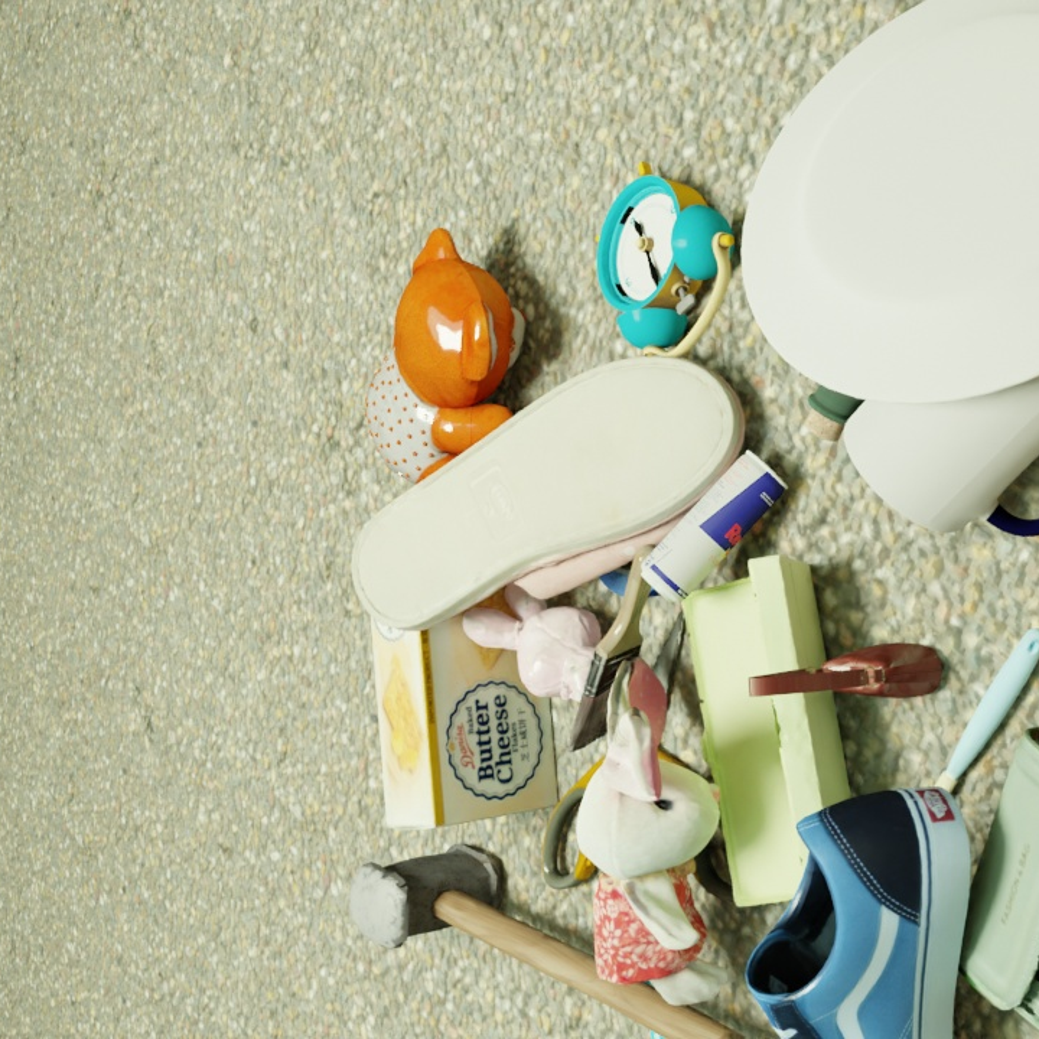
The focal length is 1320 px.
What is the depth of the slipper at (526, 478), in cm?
81.6
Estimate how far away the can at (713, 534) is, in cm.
75.7
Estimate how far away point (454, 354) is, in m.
0.889
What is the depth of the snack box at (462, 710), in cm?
90.1
